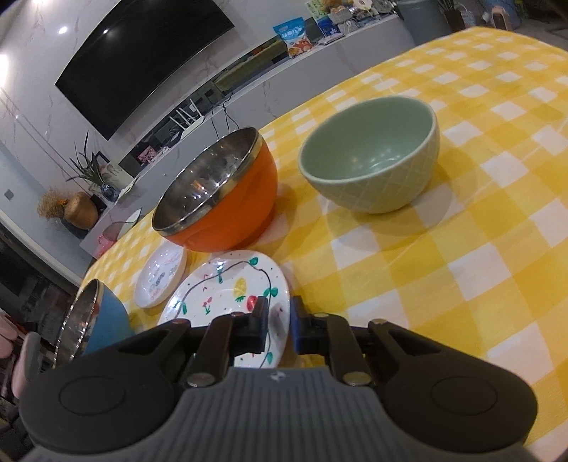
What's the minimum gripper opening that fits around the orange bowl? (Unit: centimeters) 10.4
